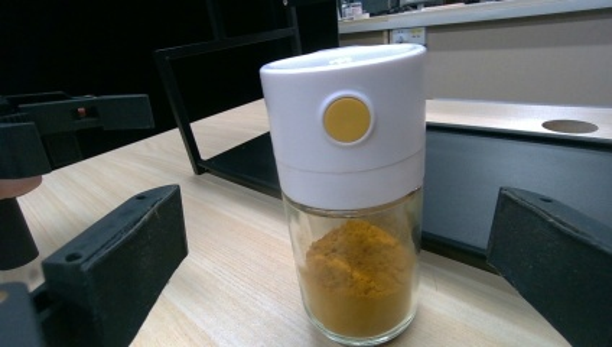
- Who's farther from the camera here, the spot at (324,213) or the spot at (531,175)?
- The spot at (531,175).
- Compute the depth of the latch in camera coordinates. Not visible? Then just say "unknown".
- unknown
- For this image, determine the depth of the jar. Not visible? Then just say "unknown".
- 11.4 centimetres.
